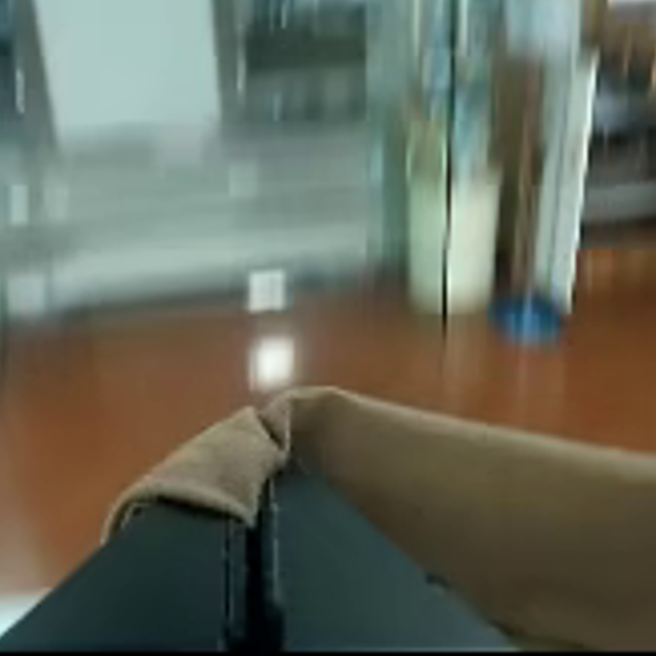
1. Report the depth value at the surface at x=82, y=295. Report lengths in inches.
99.1 inches
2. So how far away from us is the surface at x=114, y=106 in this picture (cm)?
232.9 centimeters
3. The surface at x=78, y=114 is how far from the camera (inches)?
91.2 inches
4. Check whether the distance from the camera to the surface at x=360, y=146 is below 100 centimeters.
no
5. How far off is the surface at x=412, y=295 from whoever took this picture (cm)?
258.2 centimeters
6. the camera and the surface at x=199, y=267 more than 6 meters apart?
no
